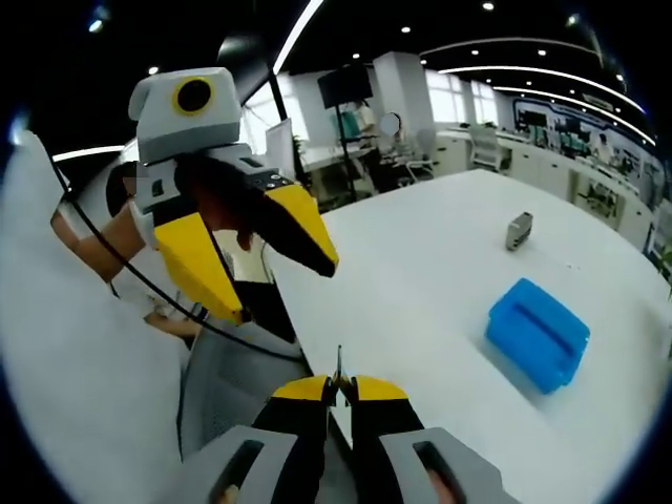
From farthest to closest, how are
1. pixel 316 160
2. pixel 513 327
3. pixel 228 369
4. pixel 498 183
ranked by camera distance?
pixel 316 160, pixel 498 183, pixel 513 327, pixel 228 369

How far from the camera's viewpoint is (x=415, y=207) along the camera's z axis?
0.67 metres

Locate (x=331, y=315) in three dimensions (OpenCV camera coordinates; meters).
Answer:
(-0.013, 0.083, 0.388)

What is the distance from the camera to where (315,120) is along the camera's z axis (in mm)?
3648

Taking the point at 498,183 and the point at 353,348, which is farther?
the point at 498,183

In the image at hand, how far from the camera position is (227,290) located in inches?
2.75

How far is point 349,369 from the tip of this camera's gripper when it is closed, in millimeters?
191

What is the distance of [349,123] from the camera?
1.53 m

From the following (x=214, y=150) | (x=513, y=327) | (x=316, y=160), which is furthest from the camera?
(x=316, y=160)

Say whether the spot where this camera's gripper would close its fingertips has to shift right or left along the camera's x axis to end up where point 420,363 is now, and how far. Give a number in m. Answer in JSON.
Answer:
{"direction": "right", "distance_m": 0.111}

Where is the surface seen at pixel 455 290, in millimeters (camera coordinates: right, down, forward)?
(214, 40, 368)

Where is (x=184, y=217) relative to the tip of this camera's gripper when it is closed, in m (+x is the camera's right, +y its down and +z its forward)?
(-0.070, -0.083, -0.049)

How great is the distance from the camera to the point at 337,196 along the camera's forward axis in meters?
2.63

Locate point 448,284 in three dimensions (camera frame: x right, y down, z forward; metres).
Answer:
(0.208, 0.029, 0.385)

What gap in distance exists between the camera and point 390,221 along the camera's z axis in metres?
0.63

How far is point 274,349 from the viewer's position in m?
0.29

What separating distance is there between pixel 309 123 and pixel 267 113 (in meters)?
0.85

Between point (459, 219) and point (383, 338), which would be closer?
point (383, 338)

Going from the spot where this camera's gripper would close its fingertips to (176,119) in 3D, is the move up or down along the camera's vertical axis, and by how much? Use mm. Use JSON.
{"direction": "up", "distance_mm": 155}

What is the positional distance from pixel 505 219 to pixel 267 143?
38.23 inches

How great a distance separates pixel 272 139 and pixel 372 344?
0.84 meters

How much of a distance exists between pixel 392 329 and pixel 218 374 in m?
0.26

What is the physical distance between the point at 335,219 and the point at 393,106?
3.83 m

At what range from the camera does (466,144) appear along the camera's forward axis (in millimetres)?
2329

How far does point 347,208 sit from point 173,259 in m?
0.74

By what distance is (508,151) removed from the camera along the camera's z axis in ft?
6.27

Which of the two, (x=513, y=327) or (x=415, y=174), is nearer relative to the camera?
(x=513, y=327)
